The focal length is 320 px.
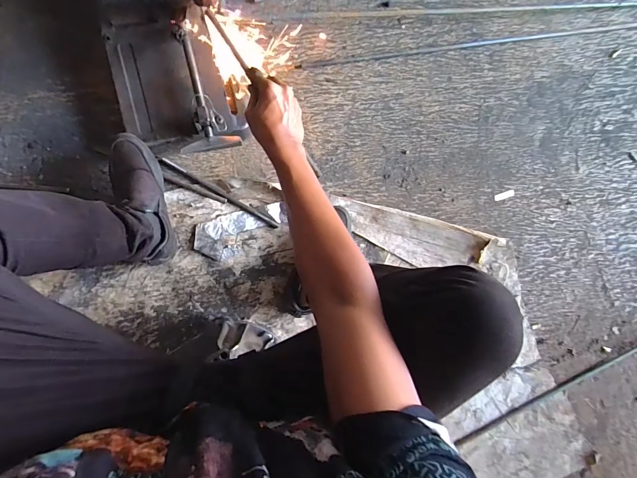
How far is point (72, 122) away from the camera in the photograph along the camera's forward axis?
0.685 meters

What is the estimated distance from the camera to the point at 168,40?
25.00 inches

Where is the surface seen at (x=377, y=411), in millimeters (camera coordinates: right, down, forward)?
(47, 139, 258)

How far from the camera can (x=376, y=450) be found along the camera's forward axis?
240 millimetres

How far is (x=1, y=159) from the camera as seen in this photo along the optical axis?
663mm

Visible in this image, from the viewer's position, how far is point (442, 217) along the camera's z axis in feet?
2.699

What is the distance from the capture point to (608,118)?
92.0 cm

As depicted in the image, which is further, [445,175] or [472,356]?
[445,175]

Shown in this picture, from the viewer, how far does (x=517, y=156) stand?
0.860 metres

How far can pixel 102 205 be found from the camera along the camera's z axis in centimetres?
52.8

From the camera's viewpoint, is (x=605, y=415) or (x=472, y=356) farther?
(x=605, y=415)

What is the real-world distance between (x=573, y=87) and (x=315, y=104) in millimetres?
736

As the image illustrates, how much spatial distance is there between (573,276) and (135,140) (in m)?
1.120

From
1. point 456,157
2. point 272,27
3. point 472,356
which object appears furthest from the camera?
point 456,157

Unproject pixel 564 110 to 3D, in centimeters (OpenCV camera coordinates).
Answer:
(67.8, -35.4, 88.2)

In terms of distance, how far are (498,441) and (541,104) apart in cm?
88.9

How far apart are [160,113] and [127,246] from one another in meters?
0.286

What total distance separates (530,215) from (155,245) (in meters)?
0.927

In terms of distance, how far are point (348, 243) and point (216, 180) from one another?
46.2cm

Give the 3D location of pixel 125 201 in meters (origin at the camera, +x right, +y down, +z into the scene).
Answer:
(-0.368, -0.071, 0.610)

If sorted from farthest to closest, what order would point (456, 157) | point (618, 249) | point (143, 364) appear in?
point (618, 249) → point (456, 157) → point (143, 364)

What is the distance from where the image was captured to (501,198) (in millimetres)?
852

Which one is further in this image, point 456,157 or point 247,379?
point 456,157
